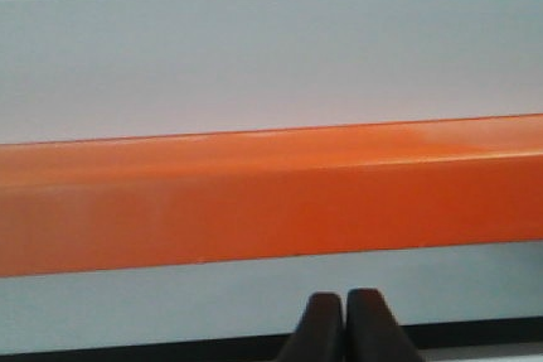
Operator: Approach-axis distance from fingertips to the orange bar, please. (Unit: inches)
Robot: 0.7 inches
Operator: With a tolerance of 0.7 inches, is the gripper pointed at the orange bar? (Y/N)
Robot: N
